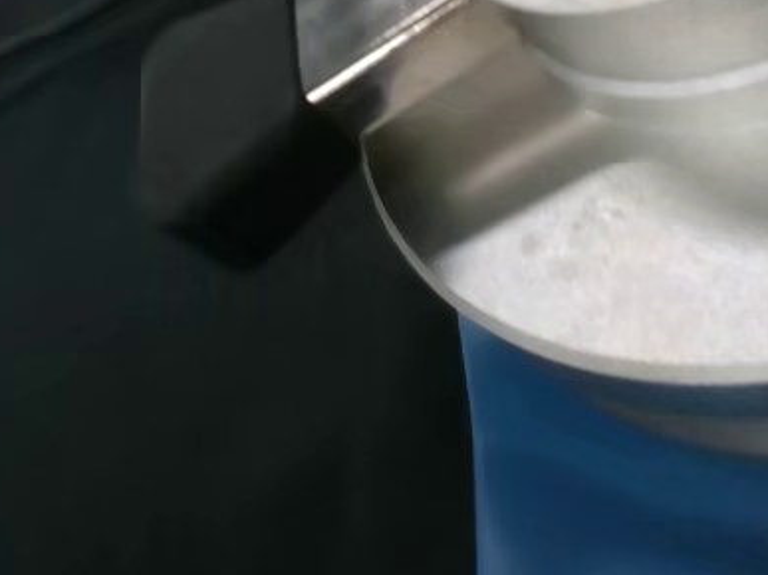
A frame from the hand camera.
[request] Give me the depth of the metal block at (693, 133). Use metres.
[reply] 0.155 m.
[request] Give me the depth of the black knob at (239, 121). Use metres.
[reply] 0.177 m.
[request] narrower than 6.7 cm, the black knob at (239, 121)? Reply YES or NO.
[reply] YES.
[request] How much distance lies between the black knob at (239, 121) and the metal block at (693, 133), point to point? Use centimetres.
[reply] 6.5 cm.
